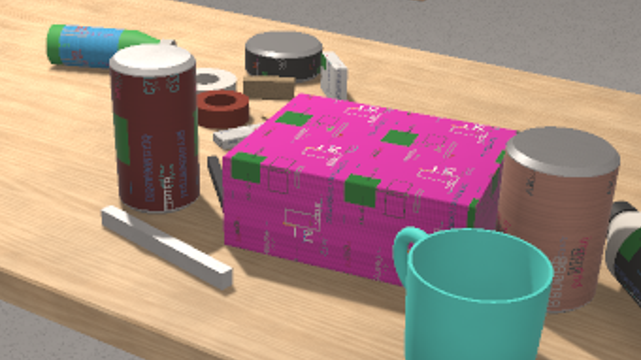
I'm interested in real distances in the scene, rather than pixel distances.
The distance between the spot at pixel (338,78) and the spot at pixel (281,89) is 6 centimetres.
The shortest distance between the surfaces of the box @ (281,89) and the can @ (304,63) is 3 centimetres.
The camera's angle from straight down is 64 deg.
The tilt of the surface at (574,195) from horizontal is 90 deg.
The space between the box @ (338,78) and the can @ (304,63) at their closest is 2 centimetres.
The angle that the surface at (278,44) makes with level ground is 1 deg.
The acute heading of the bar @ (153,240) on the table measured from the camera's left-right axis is 41 deg.
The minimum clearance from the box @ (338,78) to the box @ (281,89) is 3 centimetres.
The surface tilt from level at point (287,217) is 90 deg.
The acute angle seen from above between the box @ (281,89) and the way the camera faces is 89 deg.
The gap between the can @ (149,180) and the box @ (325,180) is 5 centimetres.
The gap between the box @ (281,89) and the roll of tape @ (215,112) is 3 centimetres.
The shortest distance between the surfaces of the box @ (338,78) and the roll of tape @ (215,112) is 9 centimetres.
